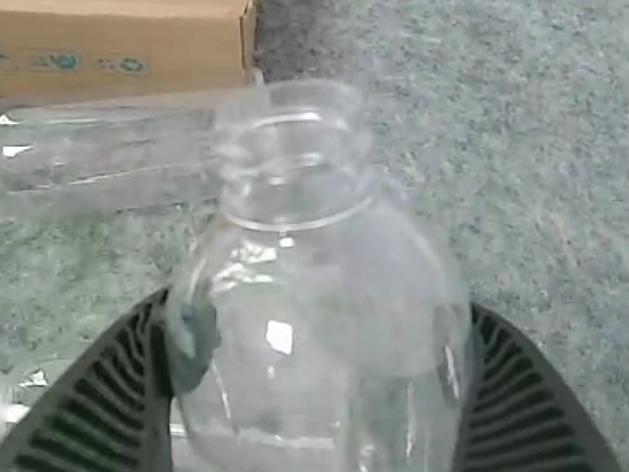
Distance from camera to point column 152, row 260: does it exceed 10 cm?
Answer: yep
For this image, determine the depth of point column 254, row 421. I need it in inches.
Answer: Depth: 4.8 in.
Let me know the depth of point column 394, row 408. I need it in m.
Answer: Point column 394, row 408 sits about 0.121 m away.
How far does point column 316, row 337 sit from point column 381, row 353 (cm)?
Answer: Close to 1.1 cm.
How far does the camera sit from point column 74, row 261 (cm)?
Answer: Around 25.6 cm.
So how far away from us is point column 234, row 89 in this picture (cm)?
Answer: Looks like 26.1 cm.
